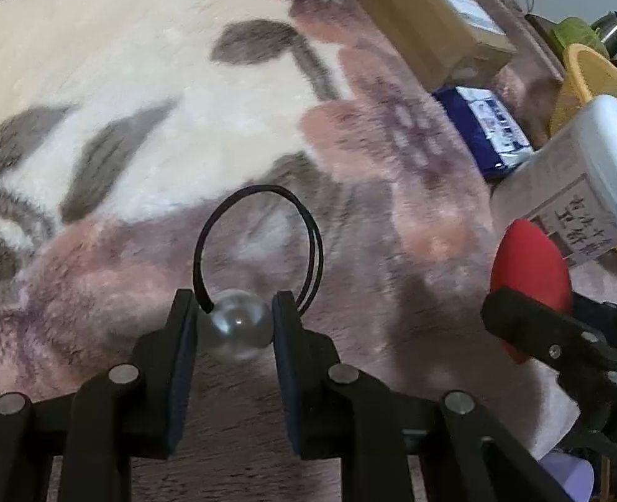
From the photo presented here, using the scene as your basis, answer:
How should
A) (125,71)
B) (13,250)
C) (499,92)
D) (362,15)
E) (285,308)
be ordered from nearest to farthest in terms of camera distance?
(285,308), (13,250), (125,71), (362,15), (499,92)

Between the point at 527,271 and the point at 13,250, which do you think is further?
the point at 13,250

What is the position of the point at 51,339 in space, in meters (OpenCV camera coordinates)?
(-0.135, 0.052, 0.170)

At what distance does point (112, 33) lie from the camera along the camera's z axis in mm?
221

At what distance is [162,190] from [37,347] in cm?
11.8

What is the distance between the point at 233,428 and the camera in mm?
182

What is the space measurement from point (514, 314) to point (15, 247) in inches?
9.44

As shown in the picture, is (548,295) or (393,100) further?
(393,100)

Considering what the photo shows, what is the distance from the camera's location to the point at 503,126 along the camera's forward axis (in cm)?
32.7

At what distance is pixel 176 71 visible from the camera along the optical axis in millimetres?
235

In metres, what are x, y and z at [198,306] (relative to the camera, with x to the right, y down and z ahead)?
(-0.034, 0.018, 0.116)

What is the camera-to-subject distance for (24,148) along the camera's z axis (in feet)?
0.574

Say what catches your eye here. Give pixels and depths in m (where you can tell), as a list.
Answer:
- sponge (532, 271): 0.135 m
- black hair tie (258, 241)
- flowered blanket (55, 91): 0.193 m

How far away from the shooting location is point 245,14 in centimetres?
27.1

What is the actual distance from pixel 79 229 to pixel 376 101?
0.232 metres

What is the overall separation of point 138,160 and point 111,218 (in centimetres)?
4.1

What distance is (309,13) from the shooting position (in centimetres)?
30.2

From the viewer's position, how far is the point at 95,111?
201 millimetres
